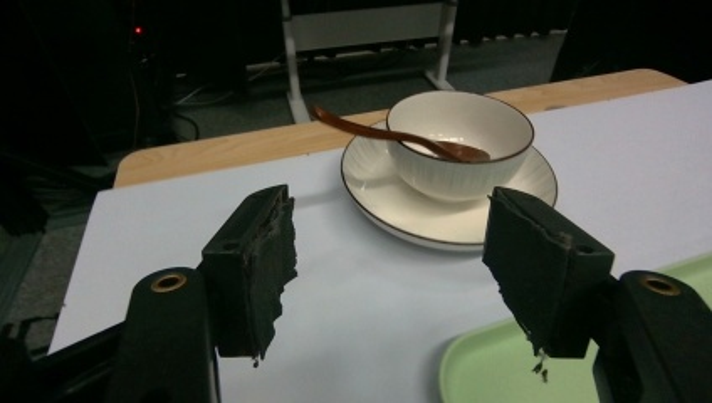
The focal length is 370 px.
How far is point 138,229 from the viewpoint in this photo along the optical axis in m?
0.303

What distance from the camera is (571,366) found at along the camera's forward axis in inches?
8.48

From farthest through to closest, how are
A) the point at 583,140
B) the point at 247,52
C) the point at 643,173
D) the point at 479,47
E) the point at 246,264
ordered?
the point at 479,47, the point at 247,52, the point at 583,140, the point at 643,173, the point at 246,264

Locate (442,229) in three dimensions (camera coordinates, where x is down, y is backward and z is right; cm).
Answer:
(2.2, -29.2, 6.9)

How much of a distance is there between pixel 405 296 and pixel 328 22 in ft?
5.199

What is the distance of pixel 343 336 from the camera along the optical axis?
9.23 inches

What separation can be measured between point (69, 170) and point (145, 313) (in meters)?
1.342

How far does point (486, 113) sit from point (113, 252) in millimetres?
330

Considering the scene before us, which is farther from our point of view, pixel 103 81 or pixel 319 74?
pixel 319 74

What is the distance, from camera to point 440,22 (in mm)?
1681

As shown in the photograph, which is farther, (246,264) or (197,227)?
(197,227)

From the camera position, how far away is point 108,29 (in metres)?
1.081

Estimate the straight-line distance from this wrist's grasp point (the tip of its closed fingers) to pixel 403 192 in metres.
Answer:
0.216

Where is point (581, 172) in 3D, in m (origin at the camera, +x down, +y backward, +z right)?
(-0.030, -0.359, 0.223)

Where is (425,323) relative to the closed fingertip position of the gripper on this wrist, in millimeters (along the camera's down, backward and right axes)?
(78, -129, 36)

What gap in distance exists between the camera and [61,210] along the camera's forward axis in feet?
3.907

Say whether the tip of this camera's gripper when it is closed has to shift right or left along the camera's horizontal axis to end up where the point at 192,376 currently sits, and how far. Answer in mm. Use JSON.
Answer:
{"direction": "left", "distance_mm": 32}

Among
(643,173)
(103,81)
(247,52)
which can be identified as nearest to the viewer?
(643,173)

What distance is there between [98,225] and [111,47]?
1089 millimetres

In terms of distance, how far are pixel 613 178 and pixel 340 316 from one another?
299 millimetres

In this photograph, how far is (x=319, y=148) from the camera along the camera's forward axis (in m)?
0.425

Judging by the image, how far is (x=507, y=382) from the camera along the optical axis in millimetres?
209

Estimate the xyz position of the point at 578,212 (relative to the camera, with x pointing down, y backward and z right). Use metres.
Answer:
(0.009, -0.317, 0.194)

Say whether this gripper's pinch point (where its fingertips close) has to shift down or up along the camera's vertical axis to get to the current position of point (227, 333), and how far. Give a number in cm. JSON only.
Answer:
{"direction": "down", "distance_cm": 2.6}

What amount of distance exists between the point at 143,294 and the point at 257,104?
5.876 feet

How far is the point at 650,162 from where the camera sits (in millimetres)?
371

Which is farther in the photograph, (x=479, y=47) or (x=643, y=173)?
(x=479, y=47)
